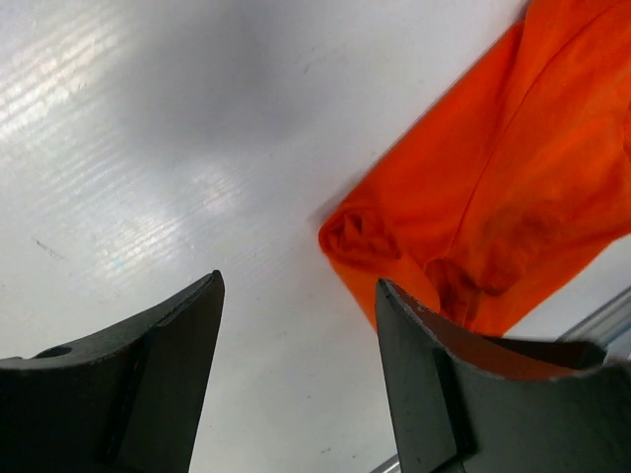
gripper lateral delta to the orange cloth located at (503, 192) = 5.6 inches to the right
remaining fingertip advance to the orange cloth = 4.9 inches
